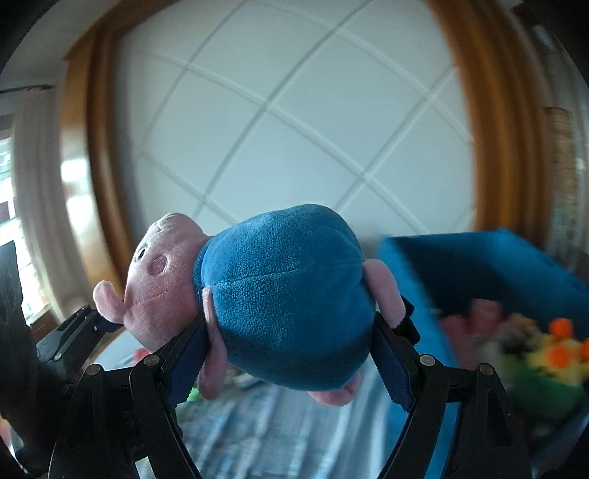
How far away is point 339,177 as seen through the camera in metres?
0.75

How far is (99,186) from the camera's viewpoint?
754mm

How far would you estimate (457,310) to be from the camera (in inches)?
21.32

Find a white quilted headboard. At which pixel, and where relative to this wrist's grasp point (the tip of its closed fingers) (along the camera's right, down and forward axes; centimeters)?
(295, 129), offset (1.6, -45.6, 57.7)

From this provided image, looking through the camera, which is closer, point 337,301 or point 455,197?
point 337,301

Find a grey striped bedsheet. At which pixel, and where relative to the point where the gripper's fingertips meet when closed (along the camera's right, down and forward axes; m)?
[276, 435], offset (-0.030, 0.356, 0.238)

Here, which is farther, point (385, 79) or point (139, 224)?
point (139, 224)

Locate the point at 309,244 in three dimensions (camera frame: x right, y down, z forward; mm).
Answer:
(8, -3, 98)

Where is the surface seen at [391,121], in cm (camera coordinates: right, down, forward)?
(35.6, -45.4, 64.3)

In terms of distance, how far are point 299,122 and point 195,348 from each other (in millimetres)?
780

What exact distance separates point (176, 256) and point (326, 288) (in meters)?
0.09

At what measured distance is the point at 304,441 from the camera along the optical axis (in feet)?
1.13

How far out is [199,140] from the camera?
0.76m

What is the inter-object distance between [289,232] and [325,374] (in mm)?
71

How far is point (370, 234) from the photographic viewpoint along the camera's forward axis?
0.80 metres

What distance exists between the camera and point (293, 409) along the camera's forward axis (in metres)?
0.43

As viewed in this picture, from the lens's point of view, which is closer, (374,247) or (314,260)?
(314,260)

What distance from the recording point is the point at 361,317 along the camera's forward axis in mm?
99

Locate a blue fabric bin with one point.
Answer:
[490, 265]

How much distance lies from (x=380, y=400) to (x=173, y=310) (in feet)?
1.62
